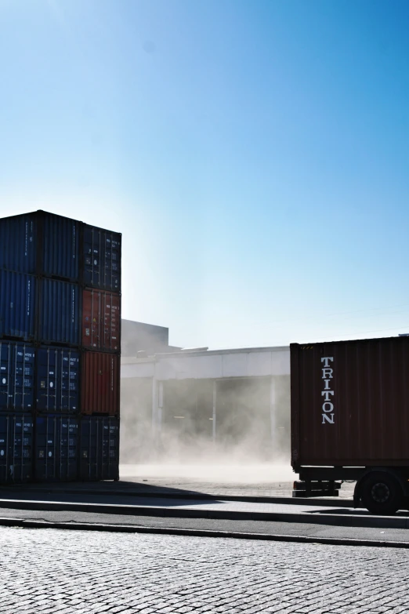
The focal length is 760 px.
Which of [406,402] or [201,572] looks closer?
[201,572]

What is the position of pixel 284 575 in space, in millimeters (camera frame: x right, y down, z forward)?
(803, 2712, 7707)

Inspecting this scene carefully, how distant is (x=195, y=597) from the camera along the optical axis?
6.56 m

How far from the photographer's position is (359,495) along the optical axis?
16.4 meters

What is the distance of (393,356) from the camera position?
54.5ft

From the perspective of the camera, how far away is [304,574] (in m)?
7.81

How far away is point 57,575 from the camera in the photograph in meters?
7.68

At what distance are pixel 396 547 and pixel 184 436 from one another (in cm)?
4784

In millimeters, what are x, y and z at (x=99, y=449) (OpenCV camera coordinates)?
(-3921, 5345, 28625)

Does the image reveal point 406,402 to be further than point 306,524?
Yes

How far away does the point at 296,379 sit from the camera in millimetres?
17891

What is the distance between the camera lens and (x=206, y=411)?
57312mm

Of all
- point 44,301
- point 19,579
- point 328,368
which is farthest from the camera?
point 44,301

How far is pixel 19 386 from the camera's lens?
26156 mm

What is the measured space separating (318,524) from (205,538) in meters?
2.56

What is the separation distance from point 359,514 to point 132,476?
845 inches

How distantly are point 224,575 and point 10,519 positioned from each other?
23.2 ft

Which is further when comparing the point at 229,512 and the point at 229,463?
the point at 229,463

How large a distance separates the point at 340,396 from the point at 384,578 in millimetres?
9749

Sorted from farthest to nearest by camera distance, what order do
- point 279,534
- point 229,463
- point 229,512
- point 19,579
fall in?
point 229,463 → point 229,512 → point 279,534 → point 19,579

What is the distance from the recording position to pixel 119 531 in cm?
1243

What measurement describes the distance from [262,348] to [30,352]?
27769 millimetres

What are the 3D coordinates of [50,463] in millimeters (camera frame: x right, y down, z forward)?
(-5406, 5502, 26812)
